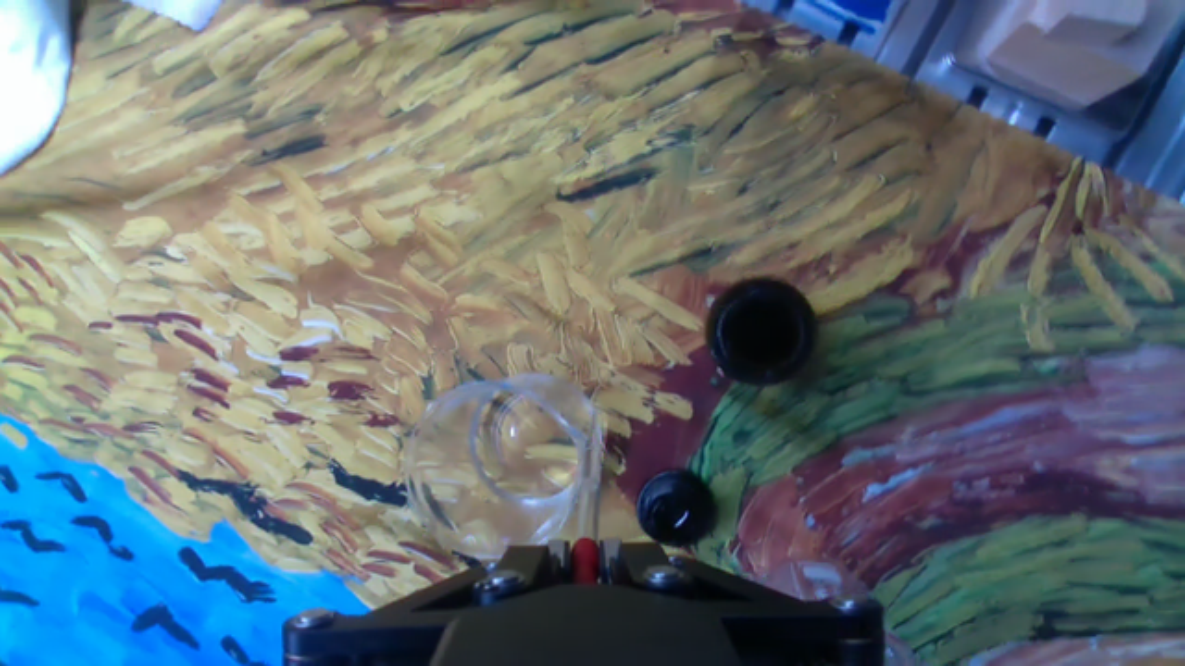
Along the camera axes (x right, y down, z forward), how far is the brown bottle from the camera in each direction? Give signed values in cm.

(7.5, 0.3, 39.0)

